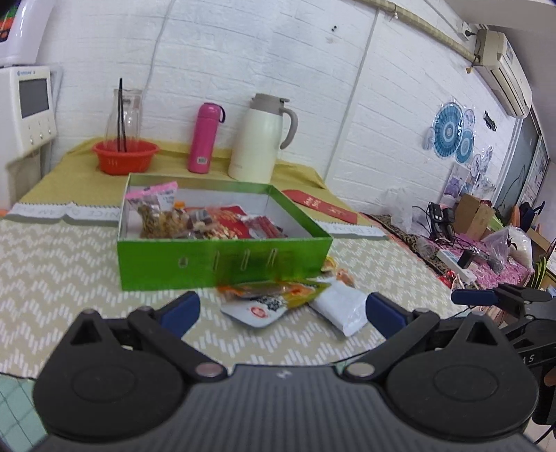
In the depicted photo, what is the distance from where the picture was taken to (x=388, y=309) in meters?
0.11

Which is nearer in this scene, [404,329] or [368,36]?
[404,329]

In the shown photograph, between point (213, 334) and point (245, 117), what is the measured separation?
23.83 inches

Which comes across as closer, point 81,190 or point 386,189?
point 81,190

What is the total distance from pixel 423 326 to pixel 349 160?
95.4 centimetres

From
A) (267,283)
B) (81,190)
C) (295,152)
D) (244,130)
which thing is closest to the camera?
(267,283)

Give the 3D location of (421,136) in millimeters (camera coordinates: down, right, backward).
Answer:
(-448, 640, -1047)

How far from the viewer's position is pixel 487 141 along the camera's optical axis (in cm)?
130.1

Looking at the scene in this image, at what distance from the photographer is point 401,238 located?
901 mm

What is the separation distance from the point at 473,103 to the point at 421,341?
1652mm

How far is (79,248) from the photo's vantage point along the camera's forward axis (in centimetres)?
27.2

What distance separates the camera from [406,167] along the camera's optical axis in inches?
43.54

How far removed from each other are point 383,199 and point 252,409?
120.5 centimetres

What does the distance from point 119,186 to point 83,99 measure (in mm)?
352

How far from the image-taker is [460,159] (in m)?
1.25

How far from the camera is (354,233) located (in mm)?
599

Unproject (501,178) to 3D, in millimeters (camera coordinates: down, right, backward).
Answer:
(-445, 1848, -1614)

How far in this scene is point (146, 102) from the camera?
0.59m

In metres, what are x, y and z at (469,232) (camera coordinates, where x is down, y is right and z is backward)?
(0.008, 1.116, -1.293)

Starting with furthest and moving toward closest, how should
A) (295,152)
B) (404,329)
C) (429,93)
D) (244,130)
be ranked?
(429,93)
(295,152)
(244,130)
(404,329)

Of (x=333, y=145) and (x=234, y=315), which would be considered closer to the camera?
(x=234, y=315)

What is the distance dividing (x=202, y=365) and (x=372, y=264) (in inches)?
18.29

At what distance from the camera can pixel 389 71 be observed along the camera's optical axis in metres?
0.82
